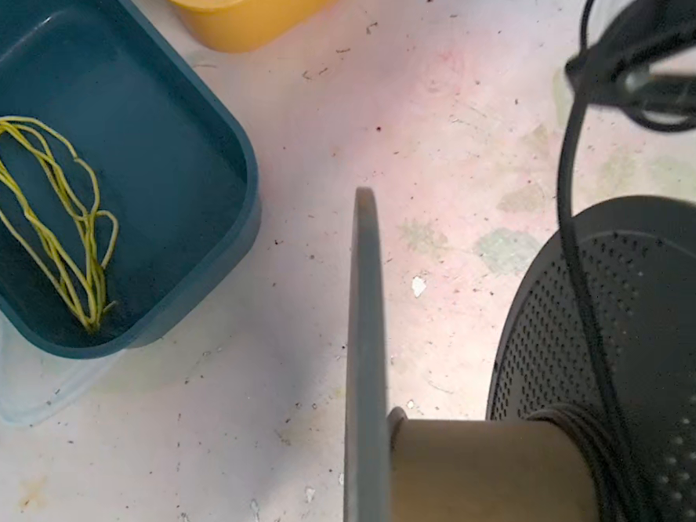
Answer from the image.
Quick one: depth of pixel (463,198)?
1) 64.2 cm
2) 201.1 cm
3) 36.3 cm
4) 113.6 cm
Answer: 3
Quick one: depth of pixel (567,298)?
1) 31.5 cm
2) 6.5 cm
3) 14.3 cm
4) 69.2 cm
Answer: 3
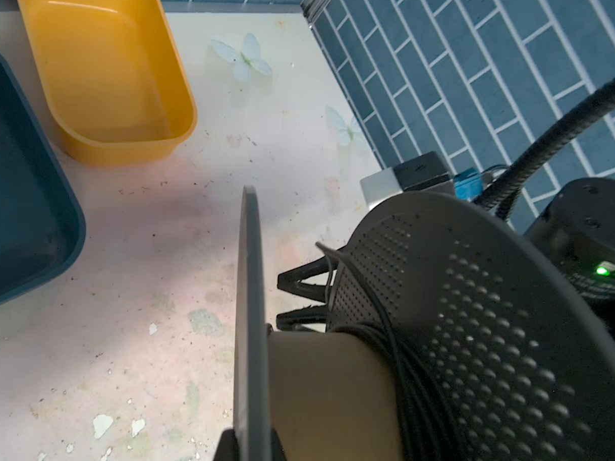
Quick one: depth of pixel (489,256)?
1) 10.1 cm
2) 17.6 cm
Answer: 1
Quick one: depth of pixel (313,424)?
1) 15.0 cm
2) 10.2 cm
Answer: 2
